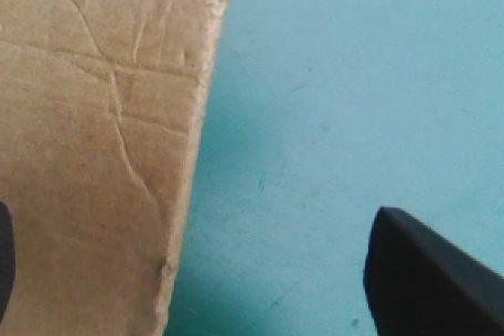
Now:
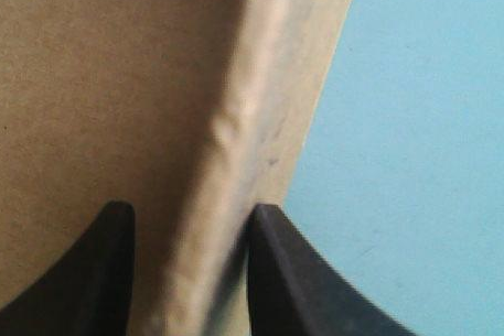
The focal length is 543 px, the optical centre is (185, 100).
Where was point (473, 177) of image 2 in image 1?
[402, 17]
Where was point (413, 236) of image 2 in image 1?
[324, 74]
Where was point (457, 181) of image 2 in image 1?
[384, 19]
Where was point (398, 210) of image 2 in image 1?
[314, 44]
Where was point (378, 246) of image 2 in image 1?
[286, 80]
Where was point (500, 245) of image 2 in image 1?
[416, 93]
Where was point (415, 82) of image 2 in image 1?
out of view
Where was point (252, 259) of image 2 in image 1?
on the gripper
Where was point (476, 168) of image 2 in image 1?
[408, 7]
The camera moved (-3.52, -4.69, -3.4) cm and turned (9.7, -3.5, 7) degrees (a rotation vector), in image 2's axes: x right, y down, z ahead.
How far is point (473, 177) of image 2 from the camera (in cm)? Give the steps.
In image 1: (402, 17)
Lens distortion: small
With the camera's turn undone = (402, 17) rotated by (-9.7, 3.5, -7) degrees = (431, 80)
Parallax in y = 80 - 177 = -97 px
Pixels from centre = 80 - 100 = -20 px
Depth = (focal length * move down - pixels from centre * move ahead) / parallax = (543 * (-4.69) - (-20) * (-3.4)) / (-97) = (-2546.67 - 68) / (-97) = -2614.67 / (-97) = 27.0 cm
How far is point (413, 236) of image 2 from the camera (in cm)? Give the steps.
In image 1: (324, 74)
Lens distortion: small
With the camera's turn undone = (324, 74) rotated by (-9.7, 3.5, -7) degrees = (362, 147)
Parallax in y = 147 - 236 = -89 px
Pixels from centre = 147 - 100 = 47 px
Depth = (focal length * move down - pixels from centre * move ahead) / parallax = (543 * (-4.69) - 47 * (-3.4)) / (-89) = (-2546.67 - (-159.8)) / (-89) = -2386.87 / (-89) = 26.8 cm
